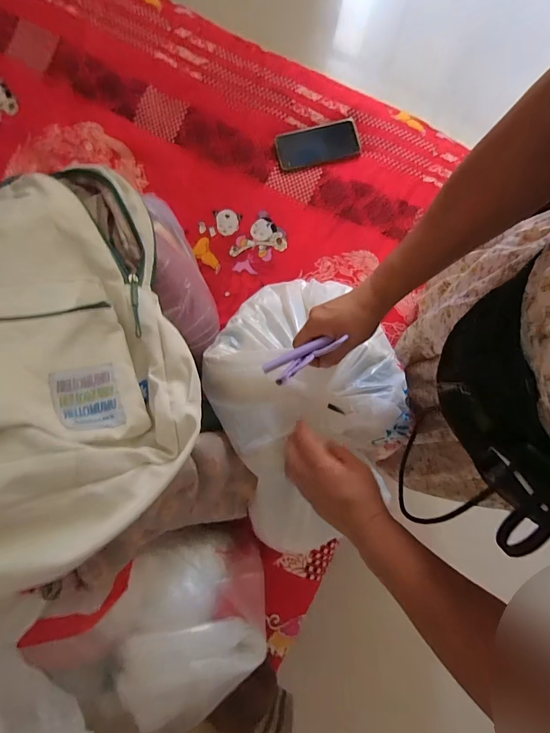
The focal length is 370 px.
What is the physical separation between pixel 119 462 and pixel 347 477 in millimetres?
234

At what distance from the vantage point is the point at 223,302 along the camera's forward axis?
2.282 feet

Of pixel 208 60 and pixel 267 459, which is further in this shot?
pixel 208 60

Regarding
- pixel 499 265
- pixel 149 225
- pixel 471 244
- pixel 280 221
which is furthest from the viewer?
pixel 280 221

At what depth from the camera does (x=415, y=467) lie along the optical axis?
23.85 inches

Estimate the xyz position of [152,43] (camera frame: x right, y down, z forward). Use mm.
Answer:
(-251, -663, 765)

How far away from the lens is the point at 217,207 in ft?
2.365

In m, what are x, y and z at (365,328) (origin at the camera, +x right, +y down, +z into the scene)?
(0.097, -0.041, 0.402)

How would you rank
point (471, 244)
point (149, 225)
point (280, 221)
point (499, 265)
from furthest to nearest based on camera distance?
point (280, 221), point (149, 225), point (499, 265), point (471, 244)

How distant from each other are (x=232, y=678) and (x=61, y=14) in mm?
1240

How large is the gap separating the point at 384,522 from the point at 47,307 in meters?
0.402

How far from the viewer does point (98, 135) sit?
2.423 feet

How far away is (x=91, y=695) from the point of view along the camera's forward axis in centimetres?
48.1

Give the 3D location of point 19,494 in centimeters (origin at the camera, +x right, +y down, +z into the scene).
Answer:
(-19.1, 9.6, 27.9)

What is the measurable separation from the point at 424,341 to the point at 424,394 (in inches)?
3.21

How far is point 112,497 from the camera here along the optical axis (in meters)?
0.330

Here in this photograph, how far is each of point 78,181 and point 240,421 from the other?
0.371 m

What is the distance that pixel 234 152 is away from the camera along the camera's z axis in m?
0.748

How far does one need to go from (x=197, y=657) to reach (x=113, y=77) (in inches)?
40.73

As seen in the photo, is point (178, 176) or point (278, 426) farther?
point (178, 176)

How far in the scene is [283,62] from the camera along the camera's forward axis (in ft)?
2.526

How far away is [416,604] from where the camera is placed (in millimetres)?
329

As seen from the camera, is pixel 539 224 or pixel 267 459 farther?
pixel 267 459
